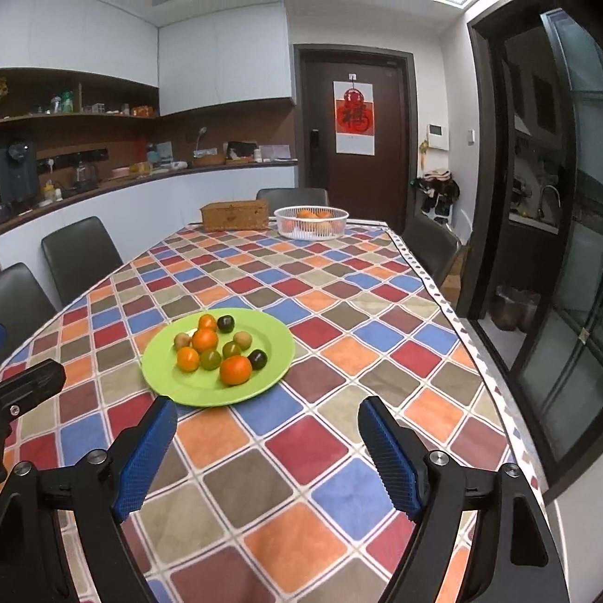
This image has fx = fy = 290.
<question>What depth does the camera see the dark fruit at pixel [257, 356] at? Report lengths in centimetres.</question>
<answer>37.2 centimeters</answer>
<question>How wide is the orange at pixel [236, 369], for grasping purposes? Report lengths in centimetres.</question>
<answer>4.0 centimeters</answer>
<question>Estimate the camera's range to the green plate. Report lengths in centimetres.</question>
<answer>35.0 centimeters</answer>
